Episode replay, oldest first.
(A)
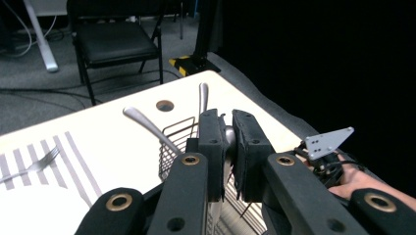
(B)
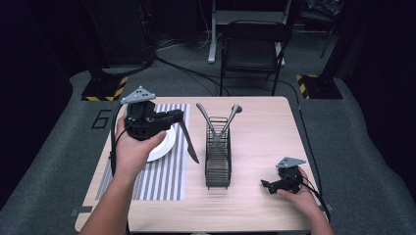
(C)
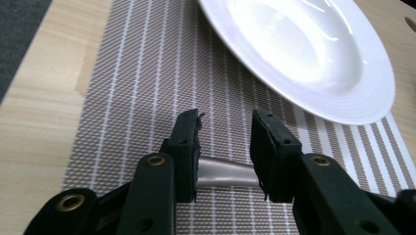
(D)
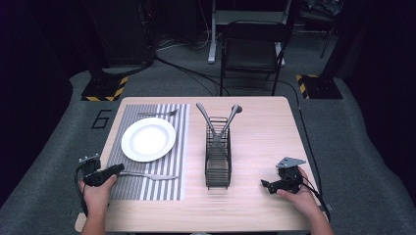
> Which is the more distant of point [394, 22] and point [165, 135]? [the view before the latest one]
Point [394, 22].
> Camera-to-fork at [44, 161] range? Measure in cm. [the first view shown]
40.5 cm.
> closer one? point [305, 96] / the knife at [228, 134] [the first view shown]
The knife at [228, 134].
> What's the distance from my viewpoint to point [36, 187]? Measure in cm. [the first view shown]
34.4 cm.
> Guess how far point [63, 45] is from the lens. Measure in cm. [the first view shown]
186.3 cm.
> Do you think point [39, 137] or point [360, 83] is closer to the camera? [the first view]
Point [39, 137].
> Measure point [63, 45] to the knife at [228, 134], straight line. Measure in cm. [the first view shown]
227.5 cm.
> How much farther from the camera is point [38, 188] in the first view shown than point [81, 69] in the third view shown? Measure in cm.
22.0 cm.
